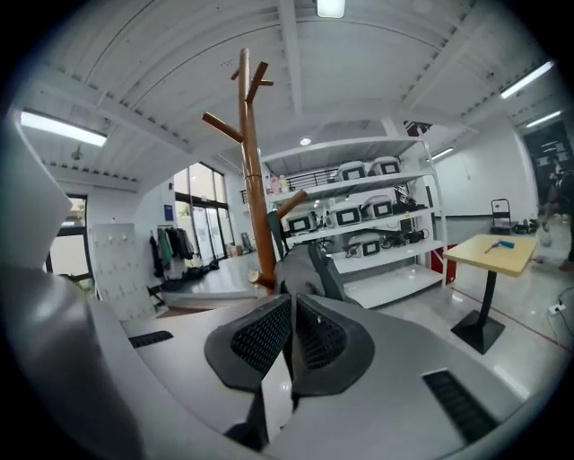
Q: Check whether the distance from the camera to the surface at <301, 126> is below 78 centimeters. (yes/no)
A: no
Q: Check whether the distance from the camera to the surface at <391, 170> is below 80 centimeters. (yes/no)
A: no
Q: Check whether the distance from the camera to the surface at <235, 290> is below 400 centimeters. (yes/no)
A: yes
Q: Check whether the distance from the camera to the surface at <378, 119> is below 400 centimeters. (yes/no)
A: yes
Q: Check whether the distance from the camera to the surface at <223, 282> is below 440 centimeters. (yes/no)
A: yes
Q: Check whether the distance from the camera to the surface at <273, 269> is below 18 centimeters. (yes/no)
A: no
